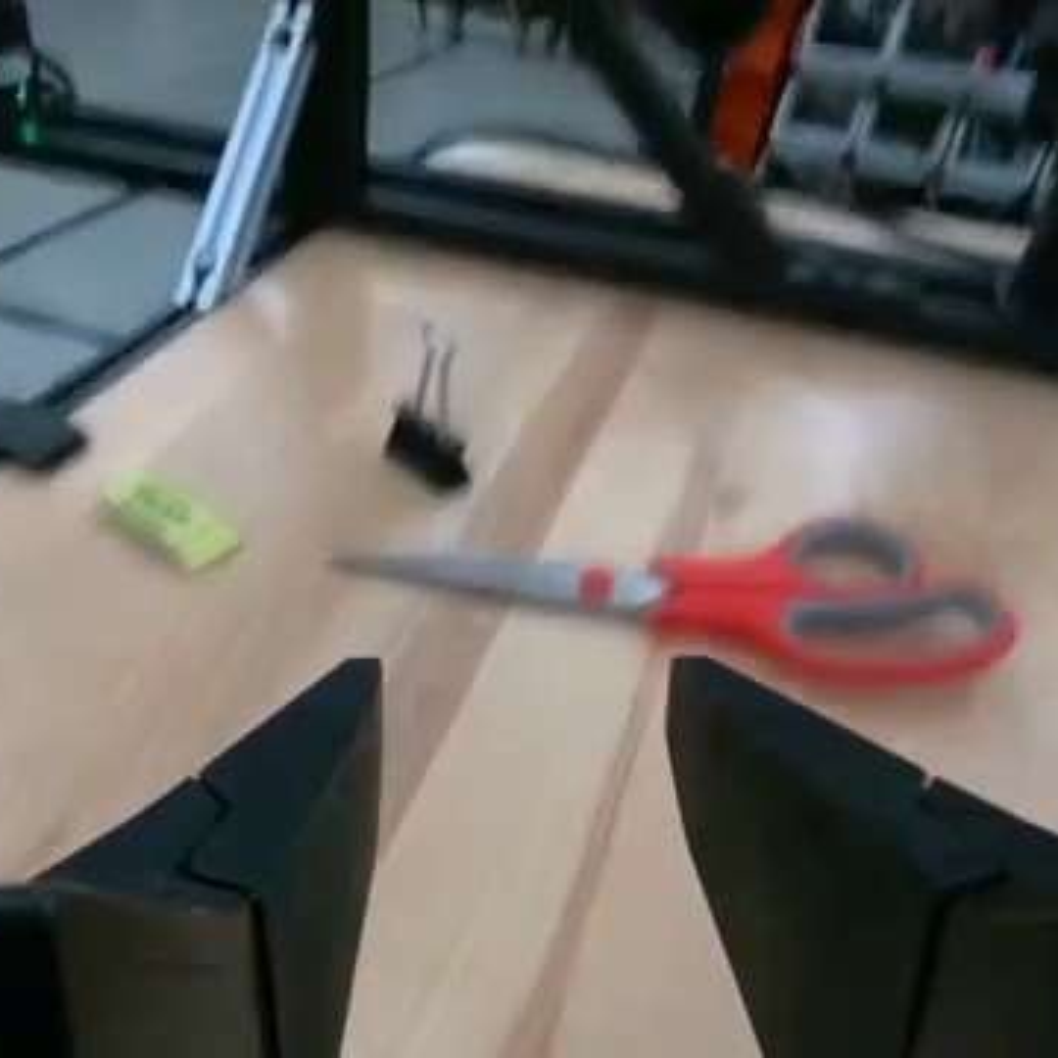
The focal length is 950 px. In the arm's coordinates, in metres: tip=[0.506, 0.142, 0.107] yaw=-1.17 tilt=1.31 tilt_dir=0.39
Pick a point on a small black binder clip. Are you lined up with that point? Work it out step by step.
Small black binder clip: pixel (427, 442)
Going straight down, the gripper lands: below the picture
Error right in the picture ≈ -0.008 m
Error up in the picture ≈ 0.207 m
Picture right, in the arm's axes = (cos(yaw), sin(yaw)) = (cos(-1.17), sin(-1.17)) = (0.390, -0.921)
Picture up, in the arm's axes = (-sin(yaw), cos(yaw)) = (0.921, 0.390)
Move = error right * picture right + error up * picture up = -0.008 * (0.390, -0.921) + 0.207 * (0.921, 0.390) = (0.188, 0.088) m
Goal = tip + move = (0.506, 0.142) + (0.188, 0.088) = (0.694, 0.230) m
Distance to move = sqrt(0.188^2 + 0.088^2) = 0.208 m
Lined up (within 0.02 m)? 0.208 >= 0.02, so no
